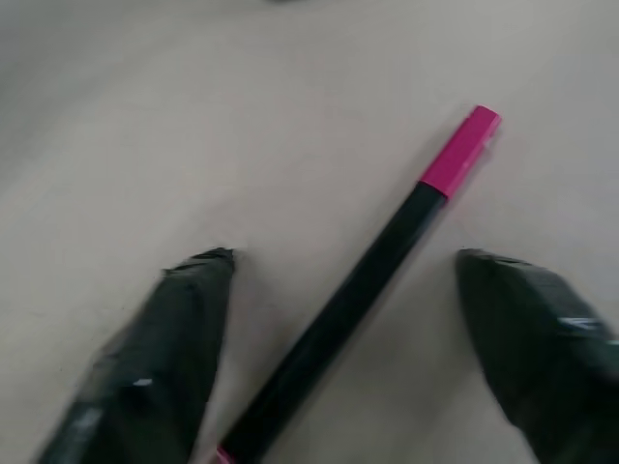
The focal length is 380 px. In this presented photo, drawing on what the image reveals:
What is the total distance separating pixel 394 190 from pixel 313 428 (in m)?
0.064

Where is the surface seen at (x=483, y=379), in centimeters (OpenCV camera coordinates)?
(3.9, 3.4, 8.7)

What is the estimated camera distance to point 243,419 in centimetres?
8.7

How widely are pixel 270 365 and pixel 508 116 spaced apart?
0.315 ft

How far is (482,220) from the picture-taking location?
0.102 meters

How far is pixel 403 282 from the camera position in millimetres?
99

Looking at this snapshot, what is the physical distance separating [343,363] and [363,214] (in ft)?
0.131

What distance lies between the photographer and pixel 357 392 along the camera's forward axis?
9.0cm

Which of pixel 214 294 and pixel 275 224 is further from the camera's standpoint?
pixel 275 224

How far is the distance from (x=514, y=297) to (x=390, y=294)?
33 mm

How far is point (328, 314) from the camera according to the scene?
9.5cm

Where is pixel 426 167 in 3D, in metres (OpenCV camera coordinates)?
(0.033, -0.018, 0.108)

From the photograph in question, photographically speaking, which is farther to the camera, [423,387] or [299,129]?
[299,129]

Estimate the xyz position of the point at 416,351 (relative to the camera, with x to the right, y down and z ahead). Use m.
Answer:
(0.025, 0.029, 0.092)

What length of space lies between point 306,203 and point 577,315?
6.8cm

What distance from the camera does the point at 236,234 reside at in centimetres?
10.7

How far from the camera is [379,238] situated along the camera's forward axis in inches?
4.00

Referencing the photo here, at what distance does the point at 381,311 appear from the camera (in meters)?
0.097

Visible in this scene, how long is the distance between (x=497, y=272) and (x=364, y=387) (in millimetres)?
40

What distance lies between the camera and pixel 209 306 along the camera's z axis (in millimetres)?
77
